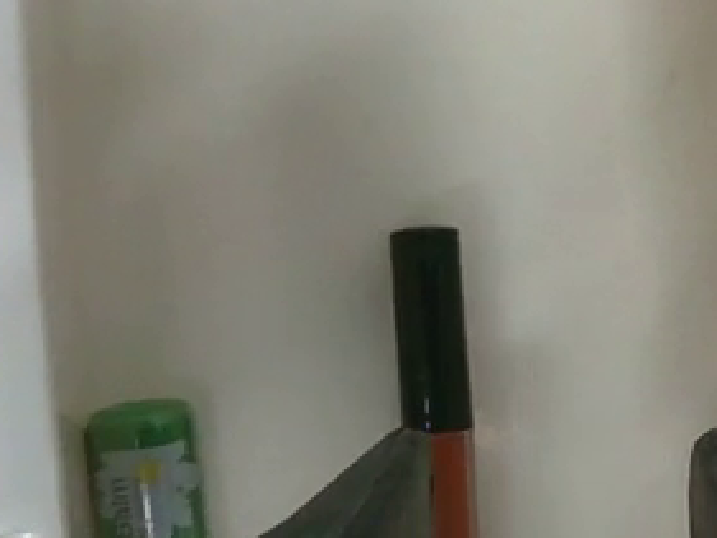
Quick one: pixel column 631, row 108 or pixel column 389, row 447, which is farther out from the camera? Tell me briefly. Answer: My answer is pixel column 631, row 108.
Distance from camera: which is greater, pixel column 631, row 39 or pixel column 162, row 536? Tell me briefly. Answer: It's pixel column 631, row 39.
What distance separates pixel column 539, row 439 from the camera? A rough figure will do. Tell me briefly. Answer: Its depth is about 22 centimetres.
